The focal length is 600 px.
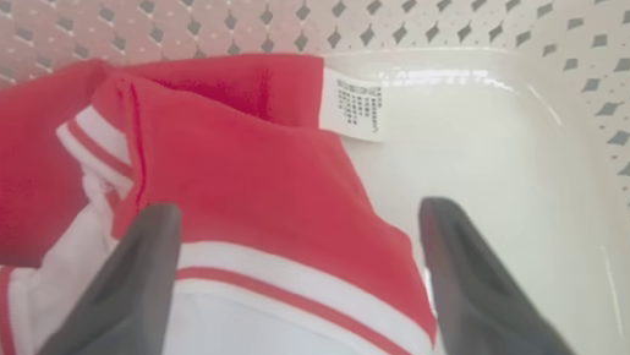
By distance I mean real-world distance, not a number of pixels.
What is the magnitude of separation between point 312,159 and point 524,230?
115 mm

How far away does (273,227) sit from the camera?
0.483ft

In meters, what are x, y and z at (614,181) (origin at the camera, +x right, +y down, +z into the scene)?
(0.104, 0.001, 0.211)

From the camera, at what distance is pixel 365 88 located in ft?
0.763

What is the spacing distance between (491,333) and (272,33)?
0.145m

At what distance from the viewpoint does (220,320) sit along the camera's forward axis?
0.139m

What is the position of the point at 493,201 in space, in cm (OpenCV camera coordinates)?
(6.9, 0.9, 23.7)

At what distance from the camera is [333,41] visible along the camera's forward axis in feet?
0.694

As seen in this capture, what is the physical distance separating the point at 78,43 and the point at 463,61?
140 millimetres

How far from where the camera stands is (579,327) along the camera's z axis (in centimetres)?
22.1

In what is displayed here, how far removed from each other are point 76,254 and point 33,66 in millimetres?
63

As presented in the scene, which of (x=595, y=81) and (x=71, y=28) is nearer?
(x=71, y=28)

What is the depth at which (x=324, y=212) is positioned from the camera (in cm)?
15.1

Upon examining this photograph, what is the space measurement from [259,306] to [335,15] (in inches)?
4.00

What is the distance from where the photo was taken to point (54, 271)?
16.2cm

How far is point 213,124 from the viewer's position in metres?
0.158

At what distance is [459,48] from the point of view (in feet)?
0.744

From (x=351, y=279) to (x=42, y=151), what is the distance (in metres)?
0.101

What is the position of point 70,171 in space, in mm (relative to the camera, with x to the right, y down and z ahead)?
(-73, -2, 179)

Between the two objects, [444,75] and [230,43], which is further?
[444,75]

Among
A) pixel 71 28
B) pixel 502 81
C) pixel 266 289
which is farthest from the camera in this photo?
pixel 502 81

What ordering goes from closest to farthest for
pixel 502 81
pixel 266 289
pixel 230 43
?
pixel 266 289
pixel 230 43
pixel 502 81

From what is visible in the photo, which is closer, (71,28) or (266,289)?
(266,289)
